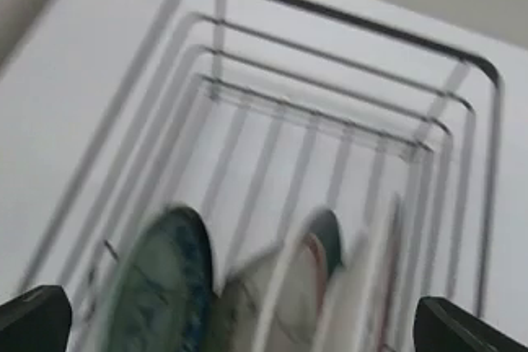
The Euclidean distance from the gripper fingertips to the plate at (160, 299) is 9.3 in.
